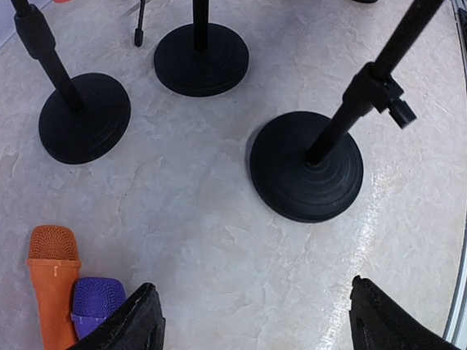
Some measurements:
After a vertical flip (top swapped with bottom), which half of the image would the purple microphone be in, right or left? Answer: left
Which way should I slide the crop box to centre the purple microphone, left or right? Answer: left
